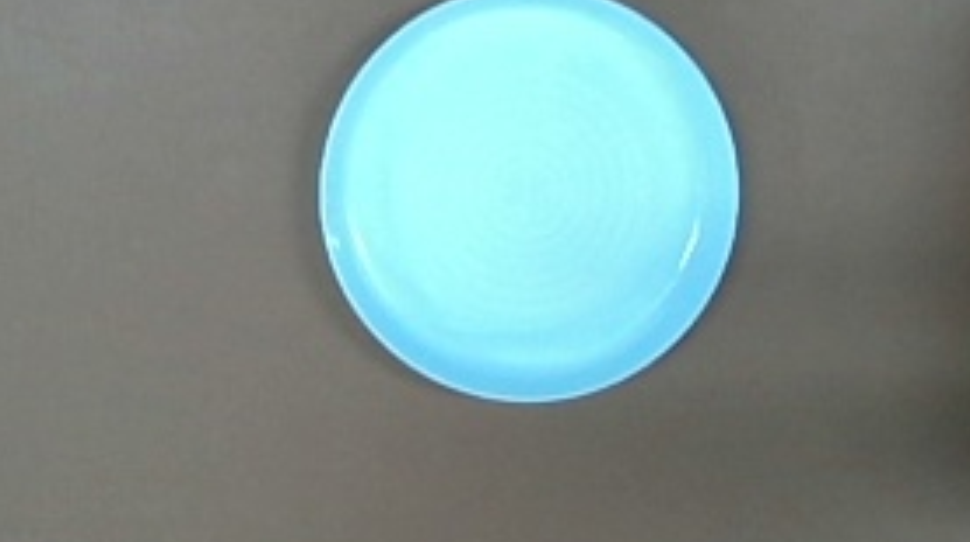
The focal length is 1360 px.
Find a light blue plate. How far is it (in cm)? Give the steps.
Position in the image: (534, 162)
Edge pixels: (320, 192), (737, 192)
Apparent size = 737 − 320 = 417 px
Real size ≈ 18.6 cm
Distance = focal length × real size / apparent size = 1360 × 18.6 / 417 = 60.7 cm
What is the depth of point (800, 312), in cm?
62.7
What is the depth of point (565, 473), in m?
0.63
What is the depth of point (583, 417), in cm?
62.6
